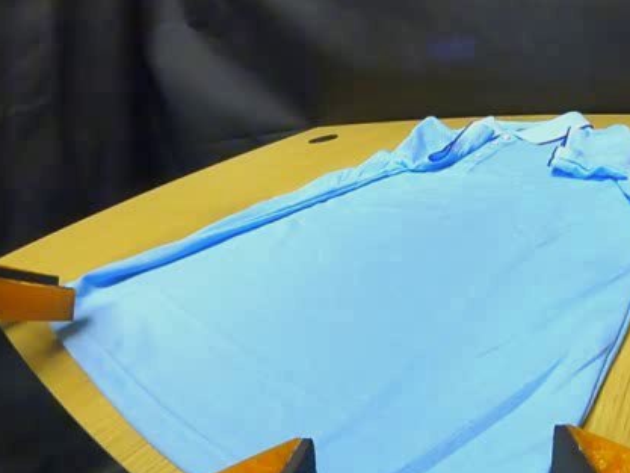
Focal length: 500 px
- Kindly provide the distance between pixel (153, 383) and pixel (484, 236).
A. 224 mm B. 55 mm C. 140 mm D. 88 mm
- A
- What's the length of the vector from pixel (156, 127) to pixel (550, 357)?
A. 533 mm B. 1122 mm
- B
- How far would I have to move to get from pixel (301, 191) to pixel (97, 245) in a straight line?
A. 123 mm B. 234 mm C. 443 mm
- B
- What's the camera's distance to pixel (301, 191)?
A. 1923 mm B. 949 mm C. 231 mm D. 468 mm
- D
